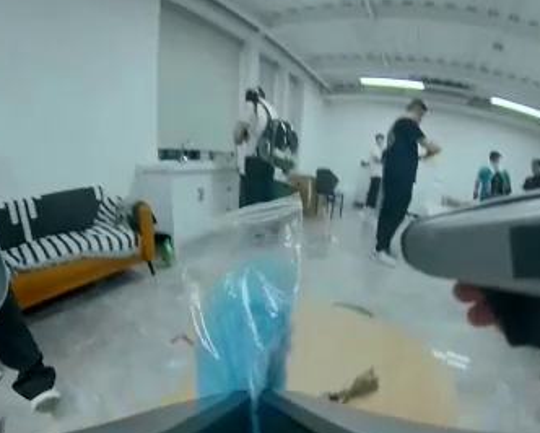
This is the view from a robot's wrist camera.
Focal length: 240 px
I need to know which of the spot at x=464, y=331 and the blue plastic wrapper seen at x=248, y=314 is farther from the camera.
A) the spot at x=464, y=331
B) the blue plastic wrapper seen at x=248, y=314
A) the spot at x=464, y=331
